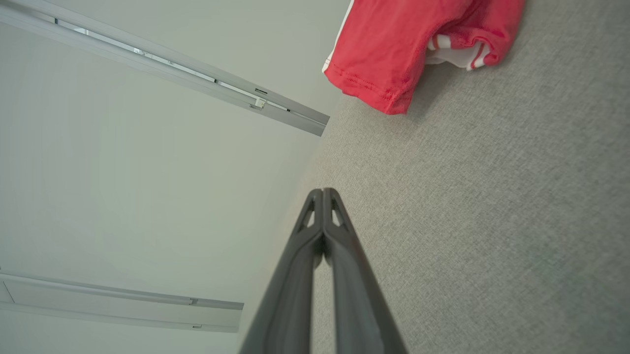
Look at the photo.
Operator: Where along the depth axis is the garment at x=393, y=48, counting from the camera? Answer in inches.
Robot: 7.3
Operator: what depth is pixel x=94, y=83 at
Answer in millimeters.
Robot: 584
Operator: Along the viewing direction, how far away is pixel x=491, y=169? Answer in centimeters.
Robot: 14.9
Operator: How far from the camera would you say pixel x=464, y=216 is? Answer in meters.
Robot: 0.157
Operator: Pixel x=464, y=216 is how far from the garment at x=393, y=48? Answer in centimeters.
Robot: 13.5
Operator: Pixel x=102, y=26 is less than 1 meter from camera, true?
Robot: Yes.
